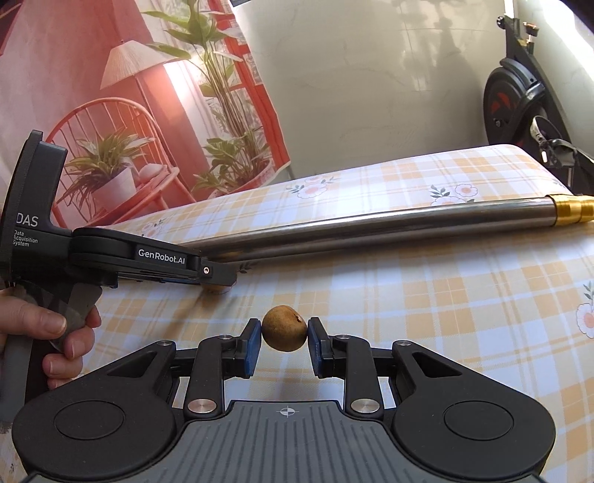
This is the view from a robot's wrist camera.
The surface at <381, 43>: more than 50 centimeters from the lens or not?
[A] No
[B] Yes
B
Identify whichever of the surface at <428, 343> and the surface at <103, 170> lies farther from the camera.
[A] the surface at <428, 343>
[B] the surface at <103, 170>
B
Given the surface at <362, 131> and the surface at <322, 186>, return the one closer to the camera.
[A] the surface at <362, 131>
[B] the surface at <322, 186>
B
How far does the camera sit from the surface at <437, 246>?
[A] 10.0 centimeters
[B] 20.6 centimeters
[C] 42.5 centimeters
B
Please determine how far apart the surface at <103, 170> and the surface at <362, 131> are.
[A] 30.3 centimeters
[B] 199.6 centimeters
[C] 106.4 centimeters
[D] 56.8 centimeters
C
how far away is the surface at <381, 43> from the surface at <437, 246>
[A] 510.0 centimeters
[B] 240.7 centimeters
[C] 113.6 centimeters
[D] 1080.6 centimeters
C
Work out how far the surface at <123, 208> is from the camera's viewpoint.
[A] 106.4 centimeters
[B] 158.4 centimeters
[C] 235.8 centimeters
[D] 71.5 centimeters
D
